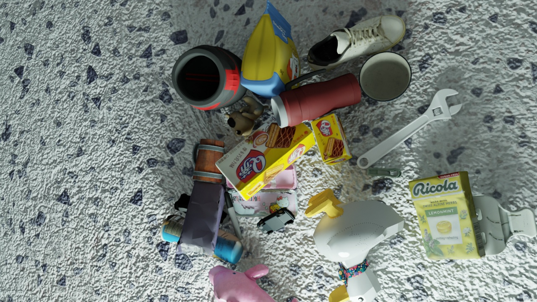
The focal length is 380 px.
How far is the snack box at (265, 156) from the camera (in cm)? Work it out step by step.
Opposite edges: (230, 183), (305, 124)
True span across the view ≈ 23.5 cm
Span in pixels = √((305 − 230)² + (183 − 124)²) = 95 px
Depth = focal length × true span / span in pixels = 380 × 23.5 / 95 = 94.0 cm
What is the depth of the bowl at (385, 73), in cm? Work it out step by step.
Opposite edges: (358, 76), (411, 76)
True span across the view ≈ 12.4 cm
Span in pixels = 411 − 358 = 53 px
Depth = focal length × true span / span in pixels = 380 × 12.4 / 53 = 88.9 cm
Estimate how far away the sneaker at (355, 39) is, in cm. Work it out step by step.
Opposite edges: (306, 58), (405, 25)
True span across the view ≈ 24.6 cm
Span in pixels = √((405 − 306)² + (58 − 25)²) = 104 px
Depth = focal length × true span / span in pixels = 380 × 24.6 / 104 = 89.9 cm
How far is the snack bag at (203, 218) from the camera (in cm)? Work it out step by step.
Opposite edges: (210, 182), (194, 252)
True span across the view ≈ 18.5 cm
Span in pixels = √((210 − 194)² + (252 − 182)²) = 72 px
Depth = focal length × true span / span in pixels = 380 × 18.5 / 72 = 97.6 cm
